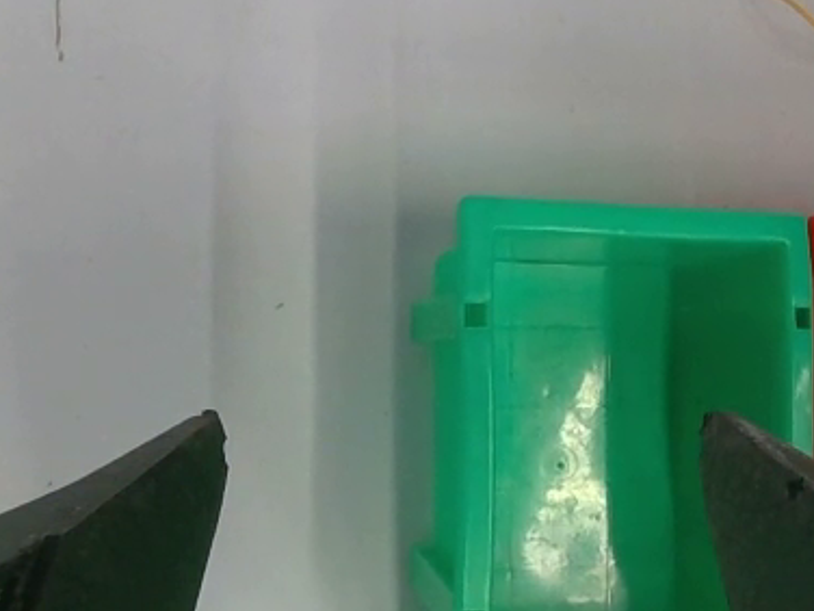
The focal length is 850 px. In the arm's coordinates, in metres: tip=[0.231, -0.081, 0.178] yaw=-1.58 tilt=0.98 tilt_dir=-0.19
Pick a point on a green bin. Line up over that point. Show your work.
Green bin: at (587, 330)
Spot straight below the gripper: (346, 407)
Error right in the picture ≈ 0.097 m
Error up in the picture ≈ 0.030 m
Picture right, in the arm's axes = (cos(yaw), sin(yaw)) = (cos(-1.58), sin(-1.58)) = (-0.009, -1.000)
Picture up, in the arm's axes = (-sin(yaw), cos(yaw)) = (1.000, -0.009)
Move = error right · picture right + error up · picture up = 0.097 · (-0.009, -1.000) + 0.030 · (1.000, -0.009) = (0.029, -0.097) m
Goal = tip + move = (0.231, -0.081) + (0.029, -0.097) = (0.260, -0.178) m
Distance to move = √(0.029² + (-0.097)²) = 0.101 m
Lined up to begin with (within 0.02 m)? 0.101 ≥ 0.02, so no
